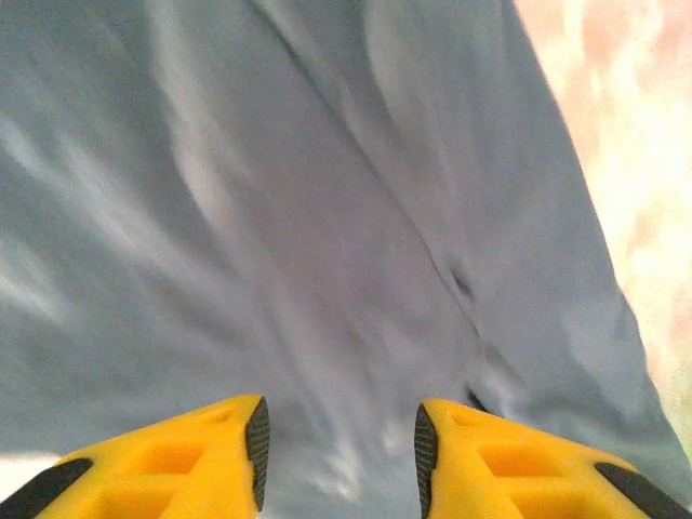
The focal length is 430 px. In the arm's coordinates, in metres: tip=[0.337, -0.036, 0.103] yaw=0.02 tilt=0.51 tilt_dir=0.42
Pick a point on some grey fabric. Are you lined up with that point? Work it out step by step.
Grey fabric: pixel (310, 204)
Where the gripper would land: (239, 296)
Offset right in the image ~ 0.031 m
Offset up in the image ~ 0.035 m
Image right, in the arm's axes = (cos(yaw), sin(yaw)) = (cos(0.02), sin(0.02)) = (1.000, 0.020)
Image up, in the arm's axes = (-sin(yaw), cos(yaw)) = (-0.020, 1.000)
Move = offset right * image right + offset up * image up = 0.031 * (1.000, 0.020) + 0.035 * (-0.020, 1.000) = (0.030, 0.036) m
Target = tip + move = (0.337, -0.036) + (0.030, 0.036) = (0.367, 0.000) m
Length of the move = sqrt(0.030**2 + 0.036**2) = 0.047 m
Lined up (within 0.02 m)? 0.047 >= 0.02, so no
